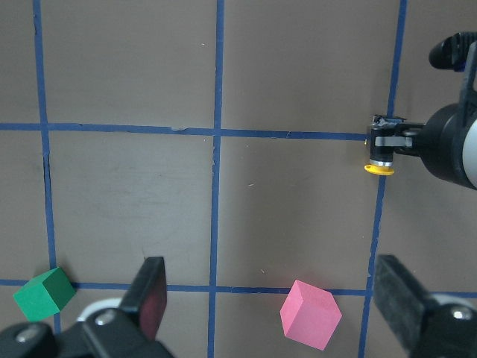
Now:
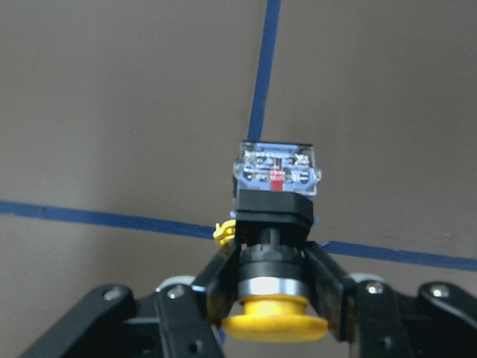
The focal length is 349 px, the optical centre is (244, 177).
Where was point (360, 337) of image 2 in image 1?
on the gripper
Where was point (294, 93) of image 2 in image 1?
[411, 67]
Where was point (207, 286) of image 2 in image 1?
on the gripper
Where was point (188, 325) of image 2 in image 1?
on the gripper
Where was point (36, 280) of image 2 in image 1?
[301, 197]
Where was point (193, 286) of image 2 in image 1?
on the gripper
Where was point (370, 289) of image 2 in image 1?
on the gripper
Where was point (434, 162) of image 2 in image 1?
out of view
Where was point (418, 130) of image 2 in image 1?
out of view
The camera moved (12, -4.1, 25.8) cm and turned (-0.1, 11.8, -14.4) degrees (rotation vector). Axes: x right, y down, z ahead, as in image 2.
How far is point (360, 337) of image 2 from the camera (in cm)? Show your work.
Match in image 1: it moves with the camera, so can't triangulate
Depth by eye ≈ 8.2 cm
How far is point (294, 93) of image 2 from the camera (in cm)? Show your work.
Match in image 1: (411, 67)
Lens distortion: small
Corrected for the turn = (411, 67) rotated by (0.1, -11.8, 14.4) degrees = (350, 108)
Shift in x = 350 - 294 = 56 px
Pixels from centre = 350 - 244 = 106 px
Depth = (focal length · move right - pixels from centre · move ahead) / shift = (349 · 12 - 106 · 25.8) / 56 = (4188 - 2734.8) / 56 = 1453.2 / 56 = 25.9 cm
